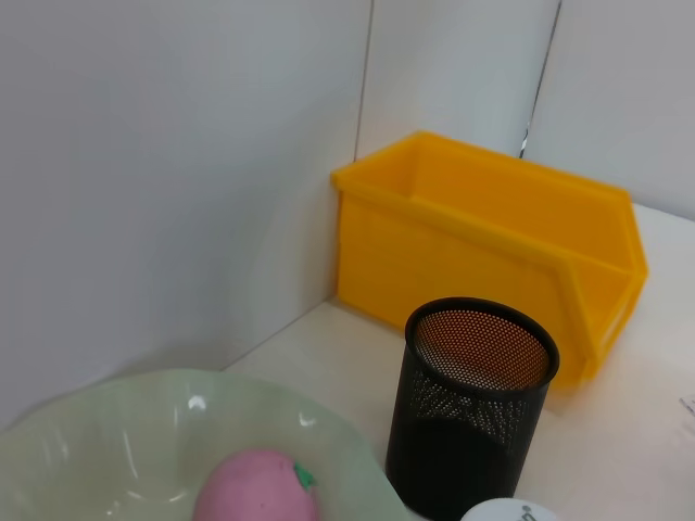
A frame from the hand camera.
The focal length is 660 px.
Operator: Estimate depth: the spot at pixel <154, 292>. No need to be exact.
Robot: Approx. 15in.
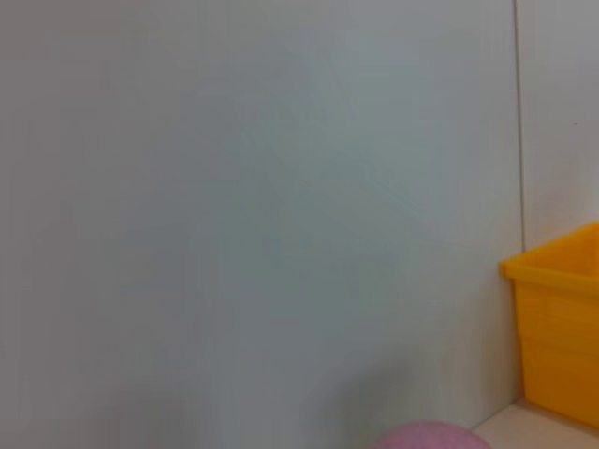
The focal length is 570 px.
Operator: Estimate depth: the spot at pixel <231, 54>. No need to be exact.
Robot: Approx. 11in.
